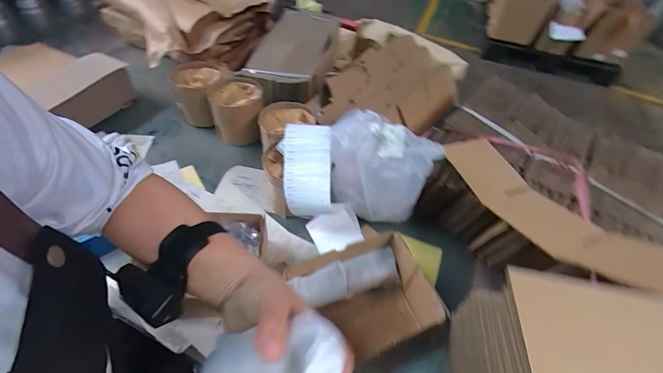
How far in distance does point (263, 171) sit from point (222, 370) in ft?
1.661

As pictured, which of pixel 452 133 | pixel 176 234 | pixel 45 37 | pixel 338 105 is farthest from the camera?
pixel 45 37

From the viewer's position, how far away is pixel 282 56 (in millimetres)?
877

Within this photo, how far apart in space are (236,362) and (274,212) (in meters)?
0.416

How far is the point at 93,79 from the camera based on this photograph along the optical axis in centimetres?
84.0

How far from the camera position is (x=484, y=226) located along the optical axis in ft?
1.786

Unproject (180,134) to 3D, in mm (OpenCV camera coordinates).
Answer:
(-391, -135, 802)

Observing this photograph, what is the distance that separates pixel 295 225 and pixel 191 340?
260mm

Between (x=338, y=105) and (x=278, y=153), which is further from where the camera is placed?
(x=338, y=105)

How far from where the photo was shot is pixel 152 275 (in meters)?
0.308

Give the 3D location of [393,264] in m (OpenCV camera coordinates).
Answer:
(0.104, 0.131, 0.520)

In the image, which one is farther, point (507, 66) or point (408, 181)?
point (507, 66)

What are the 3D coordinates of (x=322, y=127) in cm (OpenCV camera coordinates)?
(-1.6, -10.7, 56.5)

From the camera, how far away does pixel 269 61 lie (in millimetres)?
908

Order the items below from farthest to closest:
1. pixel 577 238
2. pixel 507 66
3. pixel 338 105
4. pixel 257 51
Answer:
pixel 507 66, pixel 257 51, pixel 338 105, pixel 577 238

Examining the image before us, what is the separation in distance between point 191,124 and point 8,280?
0.677 m

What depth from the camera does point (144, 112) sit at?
2.633 ft

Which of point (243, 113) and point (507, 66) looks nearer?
point (243, 113)

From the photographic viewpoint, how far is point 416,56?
748 millimetres

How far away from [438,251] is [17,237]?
1.857ft

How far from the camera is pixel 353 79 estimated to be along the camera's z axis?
32.11 inches

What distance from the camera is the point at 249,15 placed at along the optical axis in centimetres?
93.9

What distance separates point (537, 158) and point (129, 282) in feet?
2.264
